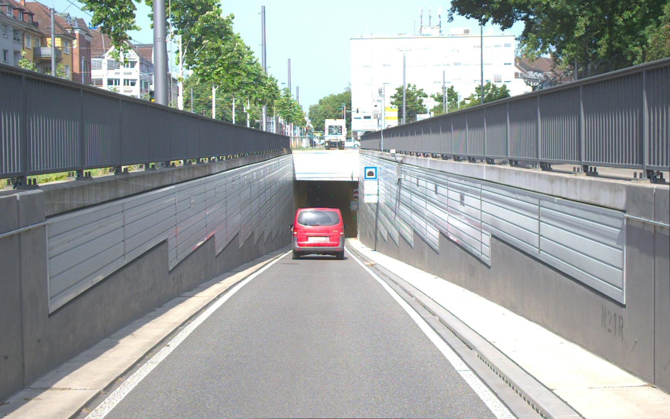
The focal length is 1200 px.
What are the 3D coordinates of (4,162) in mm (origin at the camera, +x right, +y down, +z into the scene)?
(-2561, -333, 9338)

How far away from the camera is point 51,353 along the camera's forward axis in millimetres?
9763

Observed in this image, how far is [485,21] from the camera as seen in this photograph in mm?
53928

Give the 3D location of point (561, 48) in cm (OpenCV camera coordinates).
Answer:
(775, -528, 4059)

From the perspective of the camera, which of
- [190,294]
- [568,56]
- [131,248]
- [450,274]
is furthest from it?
[568,56]

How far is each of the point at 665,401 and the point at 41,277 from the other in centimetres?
492

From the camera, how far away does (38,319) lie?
940 cm

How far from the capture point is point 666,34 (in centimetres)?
3805

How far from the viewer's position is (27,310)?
903 centimetres

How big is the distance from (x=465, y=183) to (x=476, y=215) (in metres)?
1.60

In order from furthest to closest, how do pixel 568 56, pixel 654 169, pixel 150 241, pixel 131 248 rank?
pixel 568 56, pixel 150 241, pixel 131 248, pixel 654 169

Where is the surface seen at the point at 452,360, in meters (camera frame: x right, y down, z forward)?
(1.16, 1.50, 11.64)

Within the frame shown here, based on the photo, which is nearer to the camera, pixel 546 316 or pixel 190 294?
pixel 546 316

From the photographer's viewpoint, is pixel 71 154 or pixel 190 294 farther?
pixel 190 294

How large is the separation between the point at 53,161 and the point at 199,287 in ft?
32.5

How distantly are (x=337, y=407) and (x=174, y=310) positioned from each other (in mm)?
7953

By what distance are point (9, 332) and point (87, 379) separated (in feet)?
4.62

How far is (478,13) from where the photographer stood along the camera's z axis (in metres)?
54.4

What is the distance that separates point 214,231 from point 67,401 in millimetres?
14688

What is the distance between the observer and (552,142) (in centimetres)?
1499

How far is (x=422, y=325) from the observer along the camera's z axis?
49.8ft

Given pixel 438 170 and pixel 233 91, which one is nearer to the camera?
pixel 438 170

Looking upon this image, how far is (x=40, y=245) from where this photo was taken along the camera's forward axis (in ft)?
31.3
